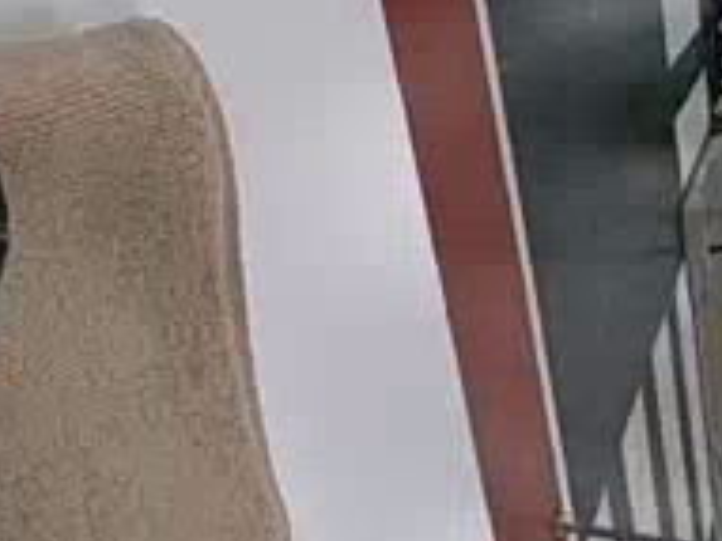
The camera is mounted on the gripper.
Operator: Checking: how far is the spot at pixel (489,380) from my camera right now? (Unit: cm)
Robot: approx. 285.5 cm
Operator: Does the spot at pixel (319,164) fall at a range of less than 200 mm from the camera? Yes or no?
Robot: no
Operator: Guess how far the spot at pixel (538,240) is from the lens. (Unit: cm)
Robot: approx. 340.6 cm
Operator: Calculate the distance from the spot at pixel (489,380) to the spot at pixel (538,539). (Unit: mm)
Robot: approx. 822 mm
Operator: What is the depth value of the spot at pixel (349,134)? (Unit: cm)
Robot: approx. 39.3 cm
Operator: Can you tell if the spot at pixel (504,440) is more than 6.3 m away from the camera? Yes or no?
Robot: no
